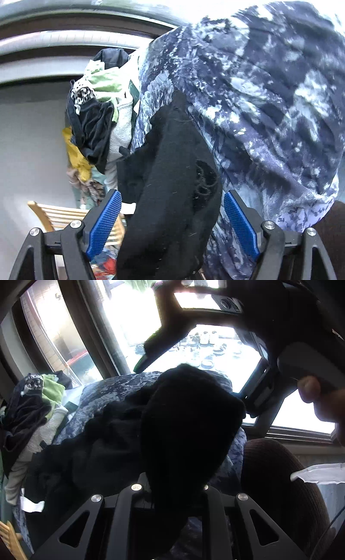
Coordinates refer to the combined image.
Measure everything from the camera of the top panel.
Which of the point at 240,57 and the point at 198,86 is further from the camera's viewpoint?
the point at 198,86

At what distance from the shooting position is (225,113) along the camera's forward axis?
0.576 ft

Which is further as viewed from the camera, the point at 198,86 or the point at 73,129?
the point at 73,129

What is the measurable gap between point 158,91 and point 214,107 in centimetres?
15.5

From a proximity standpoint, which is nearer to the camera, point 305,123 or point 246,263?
point 305,123

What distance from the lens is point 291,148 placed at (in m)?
0.11

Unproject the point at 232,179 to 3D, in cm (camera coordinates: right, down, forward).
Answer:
(6.7, 3.6, 17.3)

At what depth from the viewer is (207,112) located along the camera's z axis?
0.651ft

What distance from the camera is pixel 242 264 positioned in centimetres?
14.9

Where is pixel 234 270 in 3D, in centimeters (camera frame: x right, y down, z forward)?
(8.2, 16.4, 15.6)

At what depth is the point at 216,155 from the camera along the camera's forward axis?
192mm

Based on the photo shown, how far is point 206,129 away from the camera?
20.4 cm

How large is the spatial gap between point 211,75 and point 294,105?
11.3 cm

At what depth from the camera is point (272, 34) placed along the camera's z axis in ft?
0.35

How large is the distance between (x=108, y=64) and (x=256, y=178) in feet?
1.76

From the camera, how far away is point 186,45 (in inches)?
8.63

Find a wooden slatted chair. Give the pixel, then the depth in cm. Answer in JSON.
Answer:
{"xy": [56, 212], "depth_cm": 61.3}

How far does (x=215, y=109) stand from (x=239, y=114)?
35 mm
